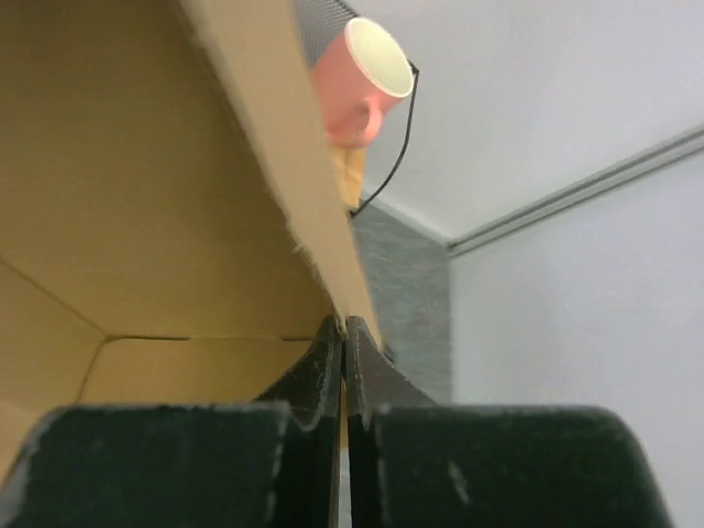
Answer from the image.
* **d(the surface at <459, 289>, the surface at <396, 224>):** 7.1 inches
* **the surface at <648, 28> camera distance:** 18.6 inches
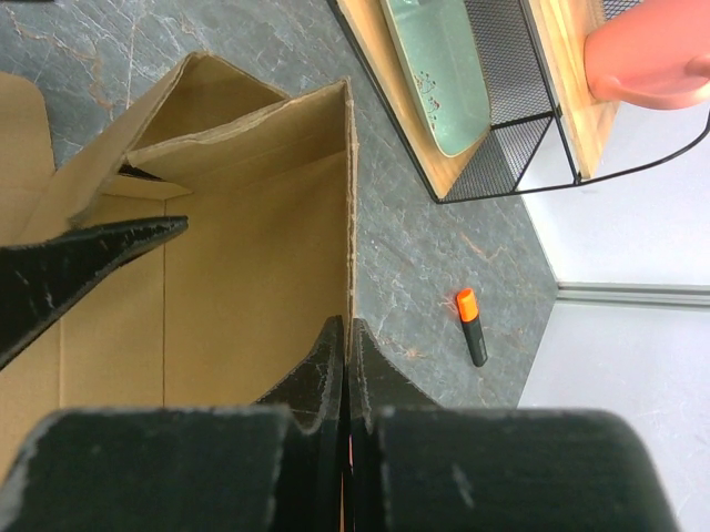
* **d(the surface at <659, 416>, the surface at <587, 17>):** 20.2 inches
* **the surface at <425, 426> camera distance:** 1.3 inches
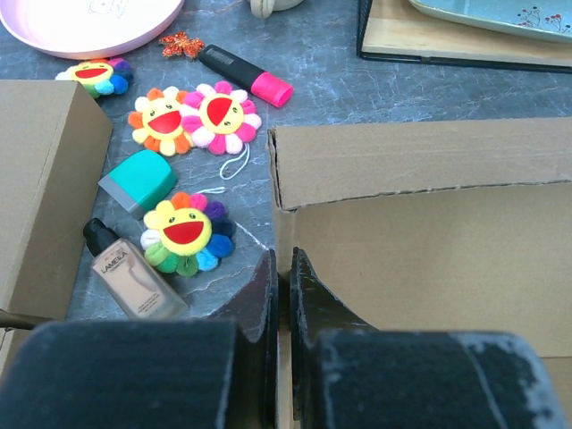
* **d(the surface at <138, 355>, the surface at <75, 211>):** 11.3 inches
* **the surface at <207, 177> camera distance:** 12.3 inches
